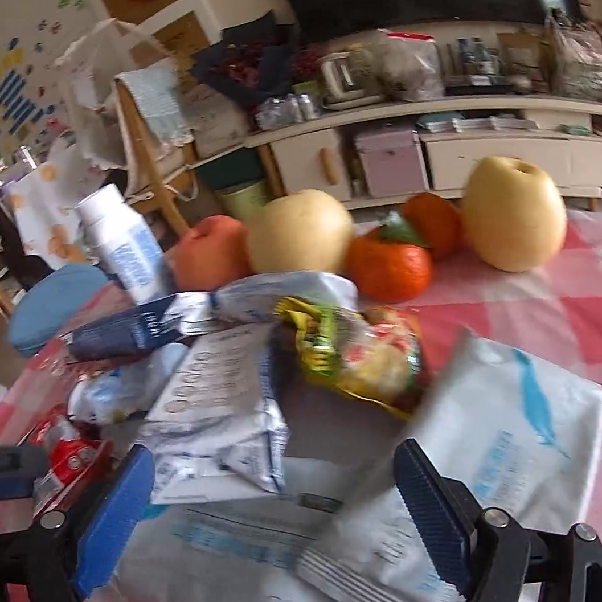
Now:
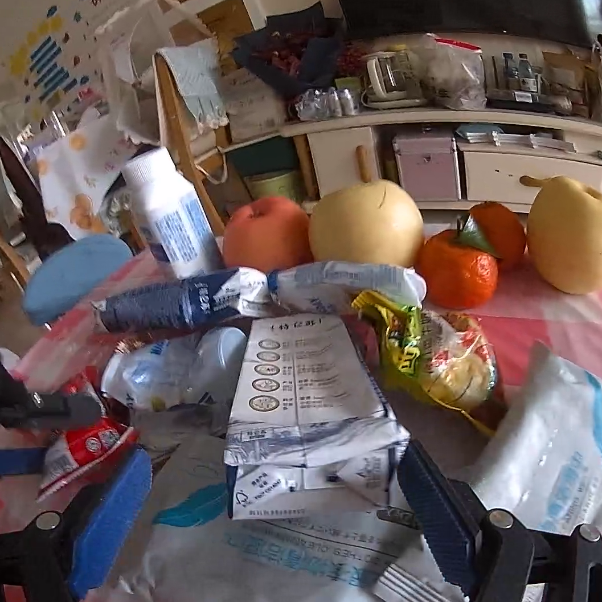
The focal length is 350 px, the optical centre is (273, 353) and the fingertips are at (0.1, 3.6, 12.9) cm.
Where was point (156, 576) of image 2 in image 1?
[118, 567]
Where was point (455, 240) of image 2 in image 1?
[382, 237]
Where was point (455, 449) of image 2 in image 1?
[377, 439]
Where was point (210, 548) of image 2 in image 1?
[159, 538]
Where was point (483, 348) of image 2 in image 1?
[402, 339]
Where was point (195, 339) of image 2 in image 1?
[147, 359]
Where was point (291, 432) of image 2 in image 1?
[183, 427]
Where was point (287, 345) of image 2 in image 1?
[219, 355]
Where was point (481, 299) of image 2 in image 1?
[414, 290]
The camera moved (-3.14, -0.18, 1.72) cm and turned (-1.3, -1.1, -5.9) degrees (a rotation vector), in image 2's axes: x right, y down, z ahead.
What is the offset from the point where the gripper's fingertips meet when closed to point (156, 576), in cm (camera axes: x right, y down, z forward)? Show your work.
In image 1: (118, 567)
Lens distortion: too large to triangulate
Estimated depth ≈ 11.6 cm
Right of the camera ≈ -4.8 cm
Down from the camera ≈ 9.2 cm
Offset = (right, down, depth) - fingertips = (-4.8, 9.2, 11.6) - (0.1, 3.6, 12.9) = (-4.9, 5.6, -1.3) cm
Between the fingers? no
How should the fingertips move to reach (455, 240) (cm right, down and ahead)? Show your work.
In image 1: (382, 237)
Lens distortion: too large to triangulate
Estimated depth ≈ 18.3 cm
Right of the camera ≈ 11.0 cm
Down from the camera ≈ -6.8 cm
Offset = (right, down, depth) - fingertips = (11.0, -6.8, 18.3) - (0.1, 3.6, 12.9) = (10.9, -10.4, 5.4) cm
Between the fingers? no
